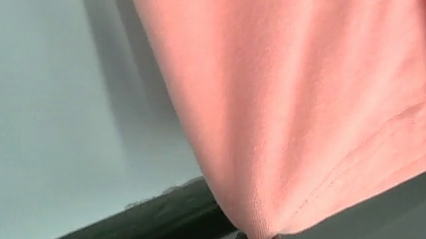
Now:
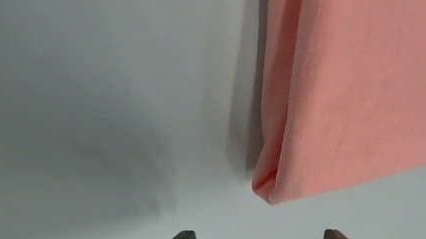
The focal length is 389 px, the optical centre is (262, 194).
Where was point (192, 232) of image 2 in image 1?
moved
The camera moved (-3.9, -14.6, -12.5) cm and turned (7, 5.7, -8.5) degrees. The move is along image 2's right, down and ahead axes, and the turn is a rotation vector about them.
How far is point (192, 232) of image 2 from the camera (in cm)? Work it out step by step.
Same point in image 1: it moved, so can't triangulate
Depth ≈ 14.5 cm
